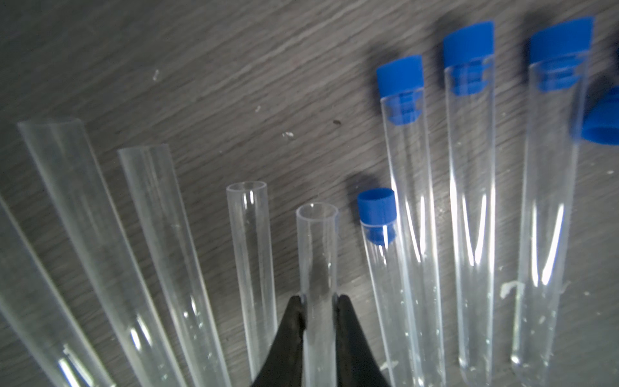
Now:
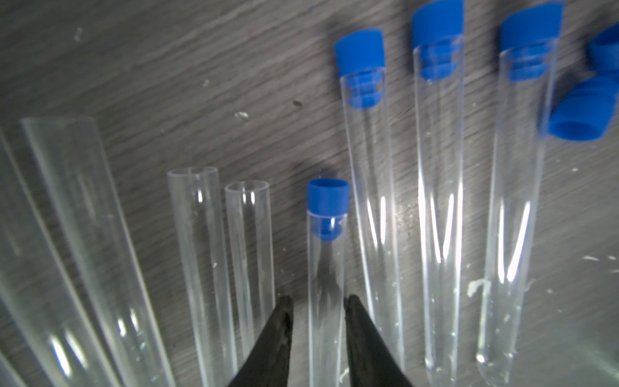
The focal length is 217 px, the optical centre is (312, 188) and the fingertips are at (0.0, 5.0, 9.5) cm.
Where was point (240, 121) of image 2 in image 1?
[287, 140]
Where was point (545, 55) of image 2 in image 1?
[576, 67]
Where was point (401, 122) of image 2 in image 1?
[432, 133]
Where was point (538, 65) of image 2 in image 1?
[569, 76]
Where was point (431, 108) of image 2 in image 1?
[462, 120]
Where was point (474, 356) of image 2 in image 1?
[509, 357]
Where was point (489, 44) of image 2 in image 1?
[517, 57]
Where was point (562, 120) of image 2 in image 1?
[596, 126]
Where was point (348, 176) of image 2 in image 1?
[385, 185]
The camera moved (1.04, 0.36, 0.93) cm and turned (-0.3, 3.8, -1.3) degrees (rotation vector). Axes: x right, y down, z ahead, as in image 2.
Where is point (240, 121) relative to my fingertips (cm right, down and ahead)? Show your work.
Match in image 1: (287, 140)
Lens distortion: small
With the camera's turn undone = (287, 140) rotated by (0.3, -3.8, 1.3) degrees = (273, 138)
Disparity in x = 273 - 240 = 33 px
Pixels from centre = 273 - 312 = -39 px
Depth = (focal length · move right - pixels from centre · move ahead) / disparity = (217 · 1.04 - (-39) · 0.93) / 33 = (225.68 - (-36.27)) / 33 = 261.95 / 33 = 7.9 cm
Right of the camera ≈ -2.6 cm
Down from the camera ≈ -2.3 cm
From the fingertips = (right, down, depth) - fingertips = (-2.6, -2.3, 7.9) - (0.0, 5.0, 9.5) = (-2.6, -7.3, -1.6) cm
If I closed now, would that point be between the fingertips? no
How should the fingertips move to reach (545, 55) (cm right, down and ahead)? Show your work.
Match in image 1: (576, 67)
Lens distortion: small
With the camera's turn undone = (576, 67) rotated by (0.3, -3.8, 1.3) degrees = (546, 80)
Disparity in y = 80 - 55 = 25 px
Pixels from centre = 80 - 188 = -108 px
Depth = (focal length · move down - pixels from centre · move ahead) / disparity = (217 · 0.36 - (-108) · 0.93) / 25 = (78.12 - (-100.44)) / 25 = 178.56 / 25 = 7.1 cm
Right of the camera ≈ 7.7 cm
Down from the camera ≈ -4.1 cm
From the fingertips = (right, down, depth) - fingertips = (7.7, -4.1, 7.1) - (0.0, 5.0, 9.5) = (7.7, -9.1, -2.4) cm
If I closed now, would that point be between the fingertips? no
